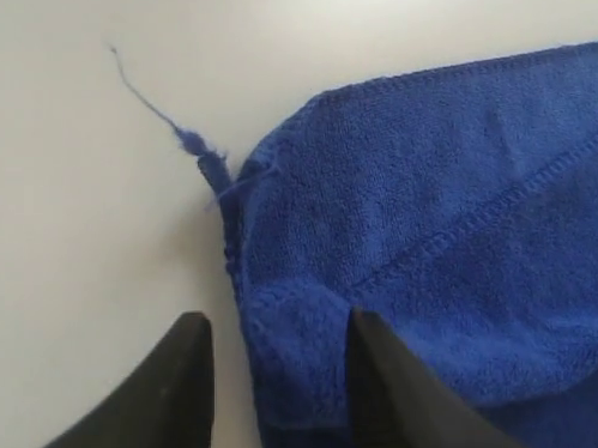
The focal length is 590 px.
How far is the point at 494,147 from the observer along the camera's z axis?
9.59 inches

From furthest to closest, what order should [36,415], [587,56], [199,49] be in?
[587,56]
[199,49]
[36,415]

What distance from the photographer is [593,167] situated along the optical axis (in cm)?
26.4

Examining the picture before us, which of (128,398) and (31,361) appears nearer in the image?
(128,398)

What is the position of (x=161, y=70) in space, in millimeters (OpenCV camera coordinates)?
(-48, -53, 200)

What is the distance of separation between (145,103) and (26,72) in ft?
0.122

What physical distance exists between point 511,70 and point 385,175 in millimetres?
93

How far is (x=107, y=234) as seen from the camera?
0.598 ft

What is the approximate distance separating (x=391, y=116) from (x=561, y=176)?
0.268 feet

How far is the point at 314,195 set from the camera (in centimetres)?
19.7

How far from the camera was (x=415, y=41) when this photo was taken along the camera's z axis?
257 millimetres

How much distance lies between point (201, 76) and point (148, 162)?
0.039 metres

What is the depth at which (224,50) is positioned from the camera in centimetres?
21.4

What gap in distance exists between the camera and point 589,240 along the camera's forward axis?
0.256 meters

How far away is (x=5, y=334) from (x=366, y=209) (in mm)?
118

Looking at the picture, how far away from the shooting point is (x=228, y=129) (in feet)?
0.684

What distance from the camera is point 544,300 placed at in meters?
0.235

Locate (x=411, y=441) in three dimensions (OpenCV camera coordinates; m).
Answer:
(0.017, 0.033, 0.094)

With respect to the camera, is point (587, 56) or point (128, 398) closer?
point (128, 398)

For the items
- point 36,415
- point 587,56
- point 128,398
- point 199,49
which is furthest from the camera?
point 587,56

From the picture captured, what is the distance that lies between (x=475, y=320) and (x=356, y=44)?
118mm

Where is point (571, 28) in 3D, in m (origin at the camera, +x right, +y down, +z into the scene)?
(0.135, -0.098, 0.300)

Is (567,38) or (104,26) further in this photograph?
(567,38)
